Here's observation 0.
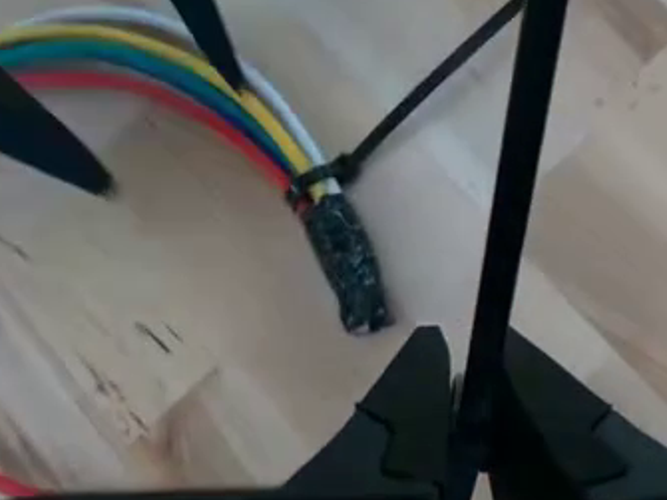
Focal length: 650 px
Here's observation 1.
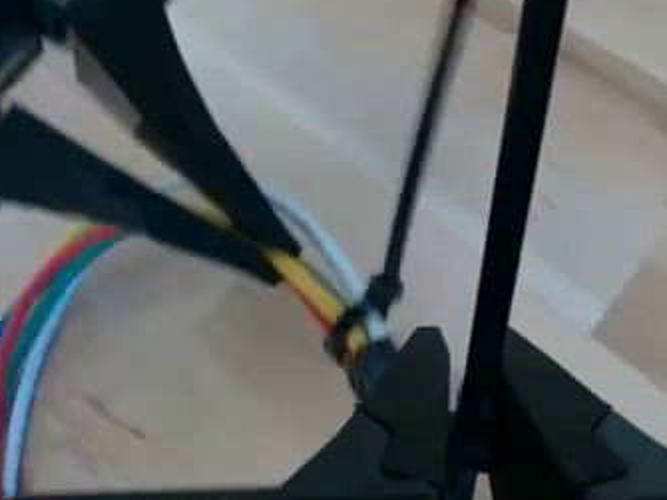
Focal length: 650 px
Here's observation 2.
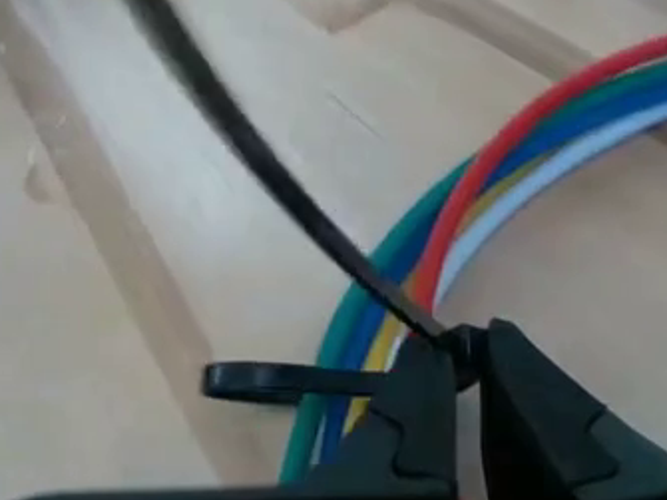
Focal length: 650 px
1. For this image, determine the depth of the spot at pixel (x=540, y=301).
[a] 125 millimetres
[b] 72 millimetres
a
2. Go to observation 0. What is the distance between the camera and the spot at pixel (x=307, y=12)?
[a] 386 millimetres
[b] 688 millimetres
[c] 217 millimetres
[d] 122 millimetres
c
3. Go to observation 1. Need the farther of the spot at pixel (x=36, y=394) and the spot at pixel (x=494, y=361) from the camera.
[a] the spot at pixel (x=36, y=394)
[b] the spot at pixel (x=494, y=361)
a
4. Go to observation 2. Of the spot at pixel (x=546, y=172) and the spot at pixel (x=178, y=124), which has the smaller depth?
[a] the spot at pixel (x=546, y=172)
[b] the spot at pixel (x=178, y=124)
a
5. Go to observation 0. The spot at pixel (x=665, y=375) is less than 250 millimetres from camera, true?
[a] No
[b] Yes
b
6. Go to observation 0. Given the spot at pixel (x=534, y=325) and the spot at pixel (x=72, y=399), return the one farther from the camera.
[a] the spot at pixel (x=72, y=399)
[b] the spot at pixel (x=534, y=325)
a
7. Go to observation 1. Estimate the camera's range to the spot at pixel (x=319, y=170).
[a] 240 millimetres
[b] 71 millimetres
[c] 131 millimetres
a
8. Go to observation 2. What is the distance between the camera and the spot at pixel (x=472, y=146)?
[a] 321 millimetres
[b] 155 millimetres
b
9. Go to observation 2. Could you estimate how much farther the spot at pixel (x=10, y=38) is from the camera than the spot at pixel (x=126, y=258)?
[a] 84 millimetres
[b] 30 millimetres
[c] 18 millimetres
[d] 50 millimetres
a
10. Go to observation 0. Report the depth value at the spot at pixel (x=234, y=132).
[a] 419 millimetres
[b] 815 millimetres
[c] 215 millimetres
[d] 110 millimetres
c
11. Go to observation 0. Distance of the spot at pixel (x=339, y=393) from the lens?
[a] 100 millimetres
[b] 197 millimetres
b
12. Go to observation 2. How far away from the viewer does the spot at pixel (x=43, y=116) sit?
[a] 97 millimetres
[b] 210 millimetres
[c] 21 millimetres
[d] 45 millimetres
b
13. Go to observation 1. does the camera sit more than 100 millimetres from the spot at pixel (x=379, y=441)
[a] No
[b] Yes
a
